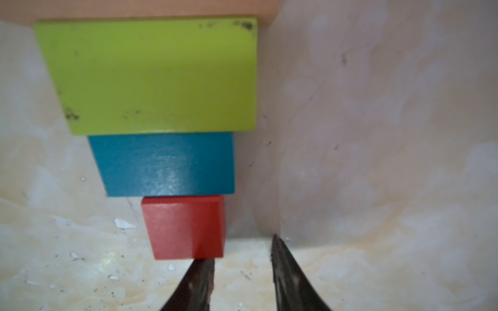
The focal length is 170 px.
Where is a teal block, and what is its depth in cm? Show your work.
Position in the image: (164, 164)
Edges: (97, 166), (234, 163)
Span in pixels = √((234 - 97)² + (166 - 163)²) = 137 px
Real span ≈ 4.9 cm
Distance from the camera = focal length × real span / span in pixels = 170 × 4.9 / 137 = 6.1 cm
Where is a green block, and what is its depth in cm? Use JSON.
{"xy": [151, 75], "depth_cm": 5.1}
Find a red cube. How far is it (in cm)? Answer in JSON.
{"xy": [186, 227], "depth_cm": 7.0}
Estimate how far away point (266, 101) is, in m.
0.07
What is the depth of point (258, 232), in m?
0.09
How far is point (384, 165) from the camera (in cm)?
7.9
